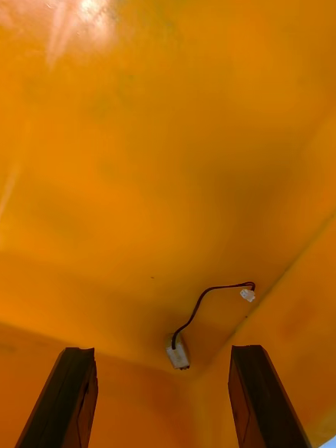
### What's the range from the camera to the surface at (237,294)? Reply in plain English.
That's 18.0 centimetres.

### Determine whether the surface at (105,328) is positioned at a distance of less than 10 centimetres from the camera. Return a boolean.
False

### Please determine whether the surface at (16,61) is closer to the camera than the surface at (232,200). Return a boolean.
True

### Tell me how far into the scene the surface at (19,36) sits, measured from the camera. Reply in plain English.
Close to 11.2 centimetres.

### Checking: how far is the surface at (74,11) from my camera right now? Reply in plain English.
The camera is 10.9 centimetres from the surface at (74,11).

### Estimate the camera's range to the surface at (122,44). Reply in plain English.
11.5 centimetres or so.

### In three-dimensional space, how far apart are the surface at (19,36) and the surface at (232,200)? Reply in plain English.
About 11.4 centimetres apart.

